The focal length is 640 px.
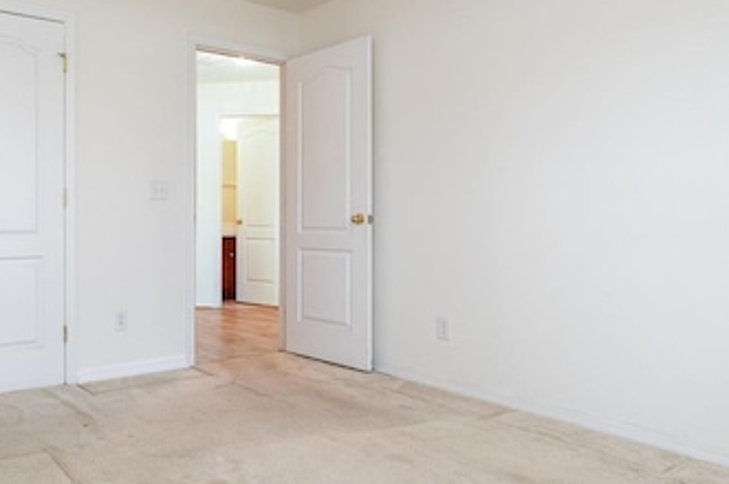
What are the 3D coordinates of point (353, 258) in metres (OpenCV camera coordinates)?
(-0.10, 0.10, 4.19)

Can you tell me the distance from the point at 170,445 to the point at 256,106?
5.33 m

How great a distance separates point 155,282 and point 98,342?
1.66 ft

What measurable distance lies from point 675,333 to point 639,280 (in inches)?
9.8

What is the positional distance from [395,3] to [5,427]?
3226 millimetres

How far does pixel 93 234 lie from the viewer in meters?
3.63

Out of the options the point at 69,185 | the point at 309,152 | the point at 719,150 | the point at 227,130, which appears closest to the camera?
the point at 719,150

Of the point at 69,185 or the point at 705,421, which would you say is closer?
the point at 705,421

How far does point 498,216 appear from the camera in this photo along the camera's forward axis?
3560 mm

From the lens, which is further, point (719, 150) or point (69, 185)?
point (69, 185)

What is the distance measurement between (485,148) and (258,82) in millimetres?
4444

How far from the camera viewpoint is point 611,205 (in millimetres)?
3139

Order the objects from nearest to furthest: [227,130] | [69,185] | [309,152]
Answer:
[69,185] < [309,152] < [227,130]

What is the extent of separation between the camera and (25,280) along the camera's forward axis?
336 centimetres

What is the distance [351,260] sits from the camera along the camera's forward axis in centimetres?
420

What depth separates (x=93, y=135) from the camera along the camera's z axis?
11.8 ft

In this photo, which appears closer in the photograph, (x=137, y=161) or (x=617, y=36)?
(x=617, y=36)

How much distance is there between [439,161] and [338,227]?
833 mm

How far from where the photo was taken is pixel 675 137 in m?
2.92

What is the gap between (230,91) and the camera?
7.39 m

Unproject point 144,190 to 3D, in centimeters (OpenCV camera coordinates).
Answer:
(-138, -32, 385)

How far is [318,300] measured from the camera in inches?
175

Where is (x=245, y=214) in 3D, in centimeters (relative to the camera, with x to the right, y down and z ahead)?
(-149, -34, 778)
